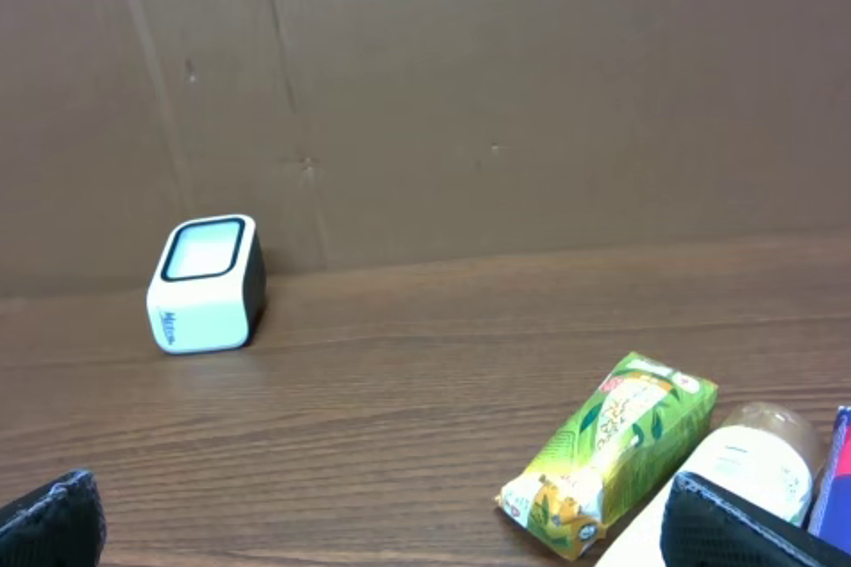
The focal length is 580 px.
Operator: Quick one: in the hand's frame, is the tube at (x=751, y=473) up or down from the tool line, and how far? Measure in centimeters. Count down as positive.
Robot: 11.1
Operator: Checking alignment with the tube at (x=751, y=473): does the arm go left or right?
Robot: right
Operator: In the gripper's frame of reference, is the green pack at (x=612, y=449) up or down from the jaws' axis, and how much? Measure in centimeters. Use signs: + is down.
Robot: 11.7
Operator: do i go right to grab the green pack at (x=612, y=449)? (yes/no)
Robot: yes
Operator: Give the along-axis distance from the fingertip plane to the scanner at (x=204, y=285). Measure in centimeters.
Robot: 39.0
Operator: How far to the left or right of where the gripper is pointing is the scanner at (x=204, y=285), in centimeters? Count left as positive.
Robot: 15.5
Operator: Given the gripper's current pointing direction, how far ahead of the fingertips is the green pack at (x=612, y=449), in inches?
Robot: 6.1
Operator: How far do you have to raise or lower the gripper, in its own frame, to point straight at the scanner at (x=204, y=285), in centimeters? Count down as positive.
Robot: 13.5
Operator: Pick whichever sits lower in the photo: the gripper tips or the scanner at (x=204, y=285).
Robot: the gripper tips
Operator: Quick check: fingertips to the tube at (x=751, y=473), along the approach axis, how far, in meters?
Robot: 0.130
